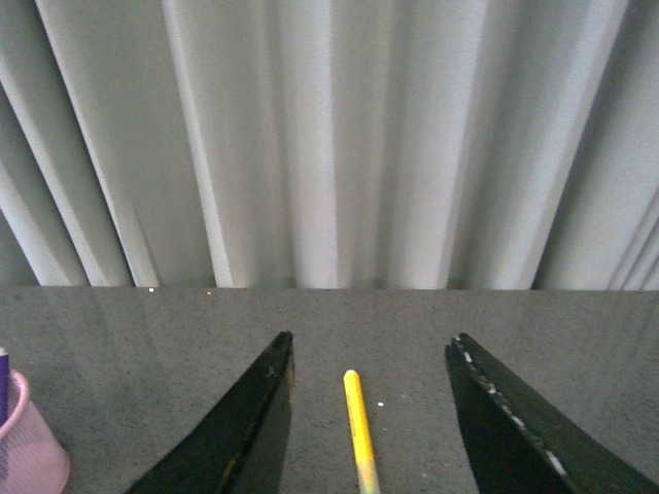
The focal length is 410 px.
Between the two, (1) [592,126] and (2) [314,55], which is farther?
(1) [592,126]

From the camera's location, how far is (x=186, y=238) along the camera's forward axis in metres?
0.595

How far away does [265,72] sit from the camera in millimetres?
469

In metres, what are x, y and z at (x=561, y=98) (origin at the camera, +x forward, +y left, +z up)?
(0.419, -0.239, 0.159)

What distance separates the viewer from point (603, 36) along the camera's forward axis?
0.377 m

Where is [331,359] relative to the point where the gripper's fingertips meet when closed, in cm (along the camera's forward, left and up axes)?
(35.7, 0.7, -9.8)

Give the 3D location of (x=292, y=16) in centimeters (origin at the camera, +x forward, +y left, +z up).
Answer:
(40.9, 3.7, 23.6)

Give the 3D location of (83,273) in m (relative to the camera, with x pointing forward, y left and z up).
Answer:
(0.582, 0.352, -0.030)

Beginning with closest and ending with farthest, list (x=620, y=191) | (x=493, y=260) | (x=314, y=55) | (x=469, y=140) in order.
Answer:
(x=314, y=55) → (x=469, y=140) → (x=620, y=191) → (x=493, y=260)

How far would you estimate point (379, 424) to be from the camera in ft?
1.259

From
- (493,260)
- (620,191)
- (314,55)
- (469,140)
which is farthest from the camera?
(493,260)

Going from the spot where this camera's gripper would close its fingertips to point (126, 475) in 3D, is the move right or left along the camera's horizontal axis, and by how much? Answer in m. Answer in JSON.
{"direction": "left", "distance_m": 0.182}

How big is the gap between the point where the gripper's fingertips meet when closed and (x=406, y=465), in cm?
30.1

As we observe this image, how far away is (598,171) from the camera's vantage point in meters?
0.484

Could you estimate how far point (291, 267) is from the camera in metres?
0.610

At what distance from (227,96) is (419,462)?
413 mm

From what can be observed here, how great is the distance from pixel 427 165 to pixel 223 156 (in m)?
0.238

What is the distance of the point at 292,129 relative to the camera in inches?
18.92

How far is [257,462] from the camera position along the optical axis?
73 millimetres

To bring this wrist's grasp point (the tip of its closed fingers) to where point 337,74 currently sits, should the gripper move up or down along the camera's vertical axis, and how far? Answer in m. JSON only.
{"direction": "up", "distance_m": 0.204}

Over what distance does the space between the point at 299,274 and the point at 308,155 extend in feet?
0.612

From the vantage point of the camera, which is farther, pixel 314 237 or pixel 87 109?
pixel 314 237

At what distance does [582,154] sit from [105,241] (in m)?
0.617

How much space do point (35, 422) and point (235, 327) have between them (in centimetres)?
22.9

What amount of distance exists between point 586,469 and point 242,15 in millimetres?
479

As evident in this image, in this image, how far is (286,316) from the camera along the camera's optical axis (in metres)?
0.523

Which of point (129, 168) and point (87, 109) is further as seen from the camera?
point (129, 168)
